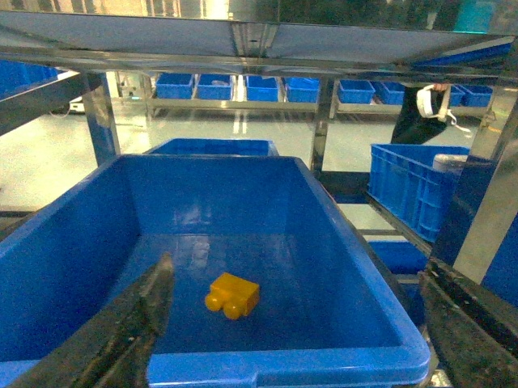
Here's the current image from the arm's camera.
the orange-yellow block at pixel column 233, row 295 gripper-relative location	left: 5cm, down: 28cm, forward: 26cm
